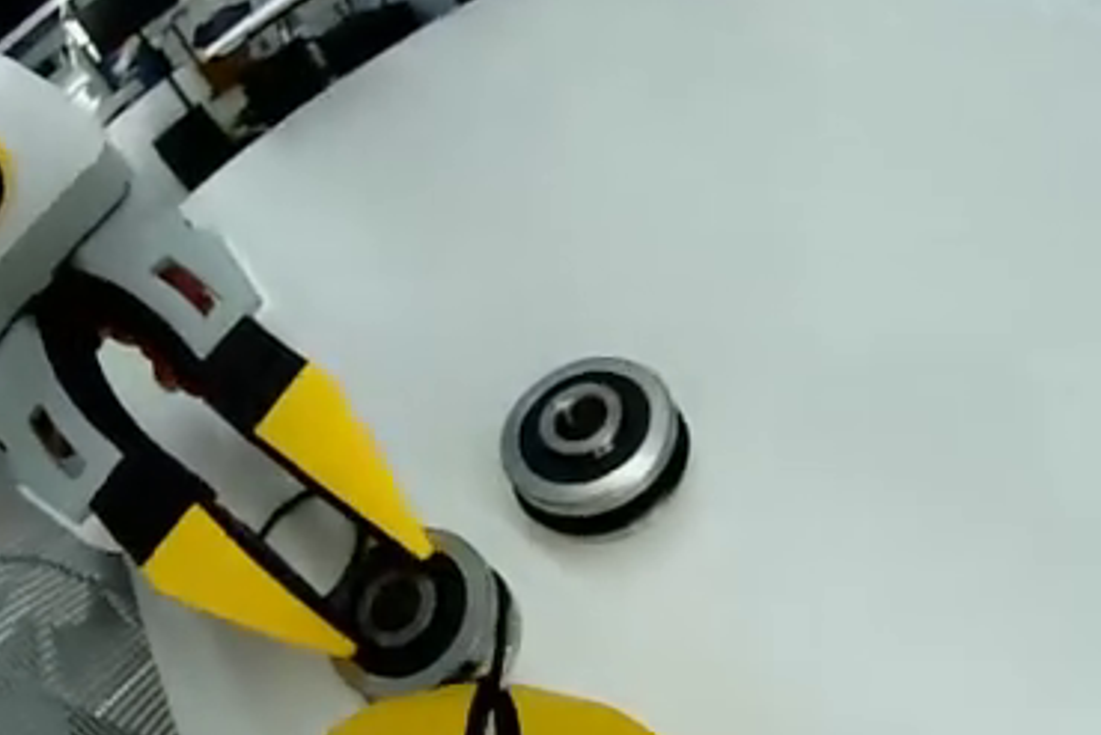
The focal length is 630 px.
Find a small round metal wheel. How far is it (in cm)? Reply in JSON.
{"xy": [596, 444], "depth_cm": 13.6}
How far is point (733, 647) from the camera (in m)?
0.11
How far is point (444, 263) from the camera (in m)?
0.25
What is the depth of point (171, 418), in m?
0.26
